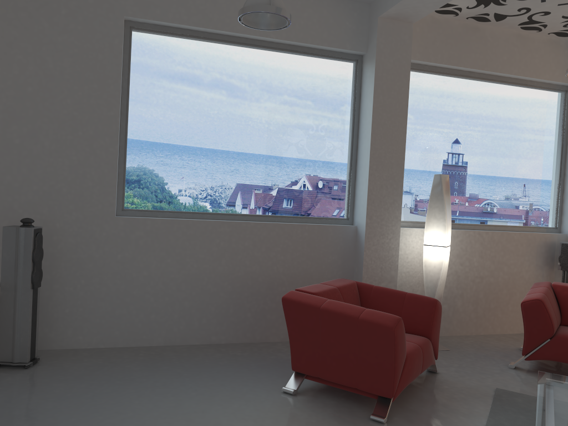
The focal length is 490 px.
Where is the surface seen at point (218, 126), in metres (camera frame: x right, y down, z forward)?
(-0.64, -0.85, 4.82)

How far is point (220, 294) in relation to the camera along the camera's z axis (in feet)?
15.7

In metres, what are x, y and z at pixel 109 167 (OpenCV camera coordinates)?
(-1.57, -0.41, 4.43)

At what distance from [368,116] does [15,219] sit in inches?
135

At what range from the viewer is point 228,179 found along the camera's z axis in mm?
4876

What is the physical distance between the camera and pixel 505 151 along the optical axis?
581 cm

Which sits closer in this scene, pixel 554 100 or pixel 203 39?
pixel 203 39

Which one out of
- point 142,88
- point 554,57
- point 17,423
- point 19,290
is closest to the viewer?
point 17,423

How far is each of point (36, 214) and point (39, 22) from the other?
165 cm

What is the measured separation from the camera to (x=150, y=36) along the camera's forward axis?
4599 mm

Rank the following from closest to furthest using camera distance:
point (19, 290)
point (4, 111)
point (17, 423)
point (17, 423)
point (19, 290)
point (4, 111)

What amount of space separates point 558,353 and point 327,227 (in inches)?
92.7

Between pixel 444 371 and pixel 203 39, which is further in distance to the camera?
pixel 203 39

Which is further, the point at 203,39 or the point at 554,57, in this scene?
the point at 554,57

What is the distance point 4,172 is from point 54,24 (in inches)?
52.7

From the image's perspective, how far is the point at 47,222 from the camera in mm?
4303

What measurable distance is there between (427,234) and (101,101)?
3.37 m

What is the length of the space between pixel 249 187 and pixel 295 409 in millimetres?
2269

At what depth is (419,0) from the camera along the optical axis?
175 inches

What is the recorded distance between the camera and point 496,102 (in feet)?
18.8

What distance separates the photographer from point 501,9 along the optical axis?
503 cm

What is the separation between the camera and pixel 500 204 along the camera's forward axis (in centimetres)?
583

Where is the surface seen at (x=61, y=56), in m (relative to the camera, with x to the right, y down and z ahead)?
(-1.93, -1.36, 4.27)
